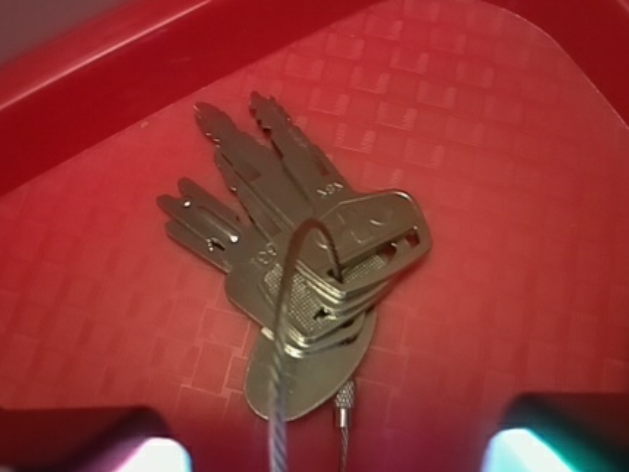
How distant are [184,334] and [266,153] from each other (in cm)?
4.5

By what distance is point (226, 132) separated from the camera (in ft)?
0.378

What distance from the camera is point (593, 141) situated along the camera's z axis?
11.7cm

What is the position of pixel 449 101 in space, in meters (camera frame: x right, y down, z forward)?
(0.033, -0.033, 0.121)

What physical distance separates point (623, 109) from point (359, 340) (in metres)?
0.088

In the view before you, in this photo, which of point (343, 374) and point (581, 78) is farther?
point (581, 78)

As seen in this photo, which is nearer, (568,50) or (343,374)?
(343,374)

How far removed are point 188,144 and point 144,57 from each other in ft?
0.070

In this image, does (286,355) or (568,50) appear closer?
(286,355)

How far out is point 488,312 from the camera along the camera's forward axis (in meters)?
0.104

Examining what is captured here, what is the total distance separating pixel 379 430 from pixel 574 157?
7.9 cm

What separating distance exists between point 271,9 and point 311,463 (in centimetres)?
10.3

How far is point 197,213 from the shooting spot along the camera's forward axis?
0.109 metres

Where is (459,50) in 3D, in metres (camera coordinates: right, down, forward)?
(0.037, -0.048, 0.125)

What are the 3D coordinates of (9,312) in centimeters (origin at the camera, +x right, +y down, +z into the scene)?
(-6.9, 1.7, 10.7)

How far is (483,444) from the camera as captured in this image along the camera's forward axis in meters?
0.095

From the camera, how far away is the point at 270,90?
4.81 inches

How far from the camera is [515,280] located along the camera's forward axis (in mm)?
107

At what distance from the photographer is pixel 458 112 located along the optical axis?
4.72 inches

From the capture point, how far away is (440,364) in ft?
0.330

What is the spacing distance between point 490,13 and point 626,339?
0.292 ft
